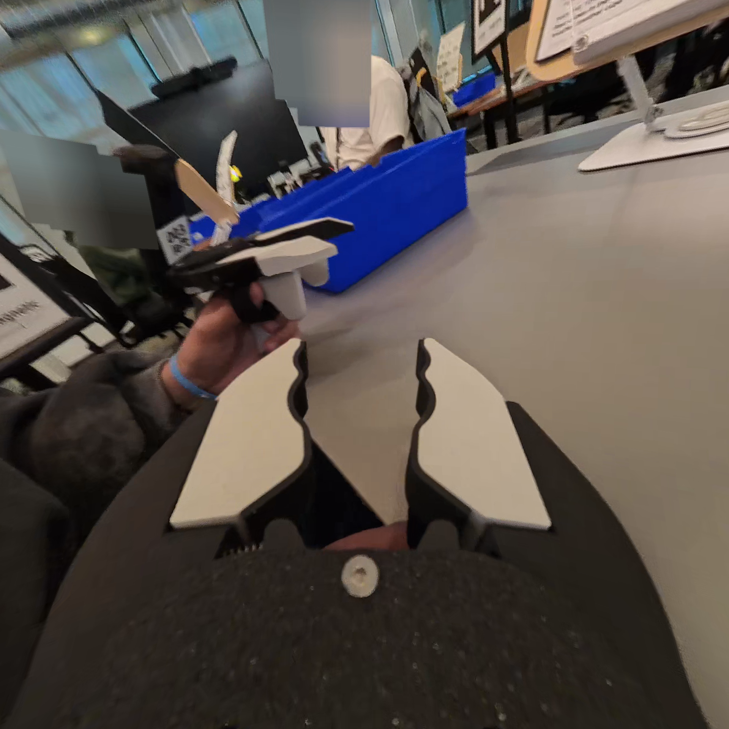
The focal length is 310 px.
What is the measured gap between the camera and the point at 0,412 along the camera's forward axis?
23.8cm

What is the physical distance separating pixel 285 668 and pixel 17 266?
65.9cm

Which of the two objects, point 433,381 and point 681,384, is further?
point 681,384

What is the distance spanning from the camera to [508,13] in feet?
3.313

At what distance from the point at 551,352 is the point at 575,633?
0.189 meters

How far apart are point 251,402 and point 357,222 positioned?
35.7 centimetres

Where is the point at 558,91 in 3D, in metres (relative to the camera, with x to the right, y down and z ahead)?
(1.332, -1.871, 2.098)

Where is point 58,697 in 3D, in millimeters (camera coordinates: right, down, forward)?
(-41, 44, 41)

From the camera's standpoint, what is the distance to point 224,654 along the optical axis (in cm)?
4.1

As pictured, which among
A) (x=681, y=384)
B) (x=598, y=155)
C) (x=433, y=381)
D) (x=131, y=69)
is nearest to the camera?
(x=433, y=381)

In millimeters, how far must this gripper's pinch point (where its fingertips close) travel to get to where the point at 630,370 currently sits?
151

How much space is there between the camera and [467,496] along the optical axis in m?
0.065

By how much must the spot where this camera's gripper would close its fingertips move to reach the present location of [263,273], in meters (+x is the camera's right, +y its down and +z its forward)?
(-0.072, -0.056, 0.078)

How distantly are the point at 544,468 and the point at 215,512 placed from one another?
73 mm

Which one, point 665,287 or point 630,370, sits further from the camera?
point 665,287

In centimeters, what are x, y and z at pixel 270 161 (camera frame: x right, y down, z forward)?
(-110.3, -237.8, 359.0)

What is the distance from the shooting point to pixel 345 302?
395 millimetres

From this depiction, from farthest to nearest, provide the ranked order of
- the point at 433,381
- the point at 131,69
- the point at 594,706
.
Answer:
the point at 131,69 > the point at 433,381 > the point at 594,706

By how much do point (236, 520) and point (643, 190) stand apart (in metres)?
0.449

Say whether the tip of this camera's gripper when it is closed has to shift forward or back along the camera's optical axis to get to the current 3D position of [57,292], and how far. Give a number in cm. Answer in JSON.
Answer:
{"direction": "forward", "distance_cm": 33.3}

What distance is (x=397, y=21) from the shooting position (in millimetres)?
4726

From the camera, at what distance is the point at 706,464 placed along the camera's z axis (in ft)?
0.411

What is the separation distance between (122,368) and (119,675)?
29.6 cm

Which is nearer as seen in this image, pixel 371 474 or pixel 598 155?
pixel 371 474

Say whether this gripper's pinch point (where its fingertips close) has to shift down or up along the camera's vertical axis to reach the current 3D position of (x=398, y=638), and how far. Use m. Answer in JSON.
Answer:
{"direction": "down", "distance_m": 0.048}

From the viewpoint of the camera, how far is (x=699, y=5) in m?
0.256

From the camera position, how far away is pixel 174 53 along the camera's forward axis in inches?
141.80
